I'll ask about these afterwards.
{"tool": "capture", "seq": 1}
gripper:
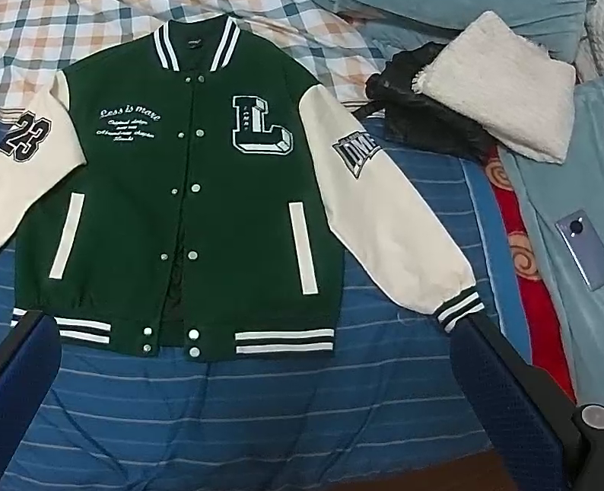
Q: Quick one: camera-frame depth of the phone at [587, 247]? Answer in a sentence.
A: Along the camera's viewing axis, the phone at [587, 247] is 72.7 centimeters out.
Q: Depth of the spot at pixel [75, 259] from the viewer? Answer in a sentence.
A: Looking through the camera, the spot at pixel [75, 259] is about 66.5 centimeters away.
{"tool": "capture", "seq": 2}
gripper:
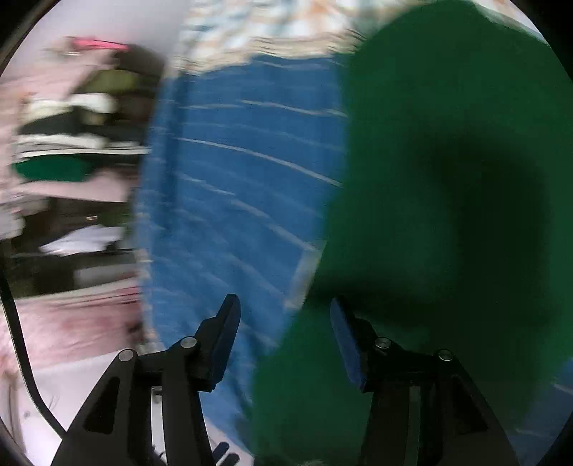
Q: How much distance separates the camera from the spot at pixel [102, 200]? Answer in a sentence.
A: The camera depth at the spot at pixel [102, 200] is 105.5 centimeters.
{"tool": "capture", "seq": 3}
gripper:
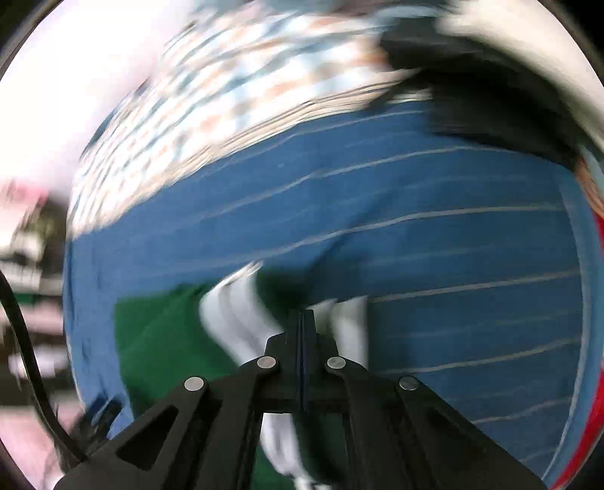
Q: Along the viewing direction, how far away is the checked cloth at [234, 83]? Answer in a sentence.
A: In this image, the depth of the checked cloth at [234, 83] is roughly 33.9 centimeters.
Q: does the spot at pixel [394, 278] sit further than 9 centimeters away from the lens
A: yes
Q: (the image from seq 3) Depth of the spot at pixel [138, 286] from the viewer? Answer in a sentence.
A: The spot at pixel [138, 286] lies at roughly 37.8 centimeters from the camera.
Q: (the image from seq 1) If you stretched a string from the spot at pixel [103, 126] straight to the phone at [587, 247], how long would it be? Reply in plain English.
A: Straight-line distance, the spot at pixel [103, 126] to the phone at [587, 247]: 89.2 centimeters.
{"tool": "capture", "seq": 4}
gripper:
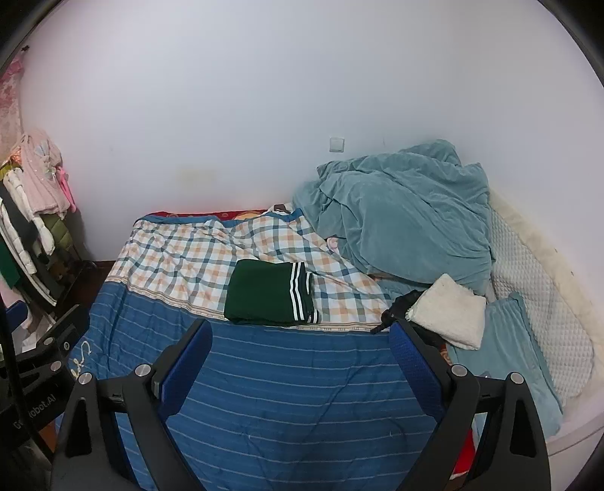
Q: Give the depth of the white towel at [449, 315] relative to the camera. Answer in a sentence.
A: The z-distance from the camera to the white towel at [449, 315] is 80.2 centimeters.
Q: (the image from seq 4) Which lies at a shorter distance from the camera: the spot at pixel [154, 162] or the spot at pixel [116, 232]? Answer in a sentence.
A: Looking at the spot at pixel [154, 162] and the spot at pixel [116, 232], the camera sits closer to the spot at pixel [154, 162].
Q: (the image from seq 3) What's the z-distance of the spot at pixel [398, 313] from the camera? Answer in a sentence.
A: The spot at pixel [398, 313] lies at roughly 19.8 centimeters from the camera.
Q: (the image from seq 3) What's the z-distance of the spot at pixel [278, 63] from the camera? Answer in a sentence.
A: The spot at pixel [278, 63] is at a depth of 29.8 centimeters.
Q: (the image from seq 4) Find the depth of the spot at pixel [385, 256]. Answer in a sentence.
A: The distance between the camera and the spot at pixel [385, 256] comes out to 99.4 centimeters.
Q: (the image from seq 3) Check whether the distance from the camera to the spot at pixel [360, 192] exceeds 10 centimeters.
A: yes
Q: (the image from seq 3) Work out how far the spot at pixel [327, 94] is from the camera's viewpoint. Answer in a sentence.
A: Along the camera's viewing axis, the spot at pixel [327, 94] is 26.4 centimeters out.
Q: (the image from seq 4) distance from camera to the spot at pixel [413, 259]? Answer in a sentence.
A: Relative to the camera, the spot at pixel [413, 259] sits at a depth of 96.3 centimeters.
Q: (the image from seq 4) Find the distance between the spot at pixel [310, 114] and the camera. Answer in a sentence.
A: From where the picture was taken, the spot at pixel [310, 114] is about 118.6 centimeters away.
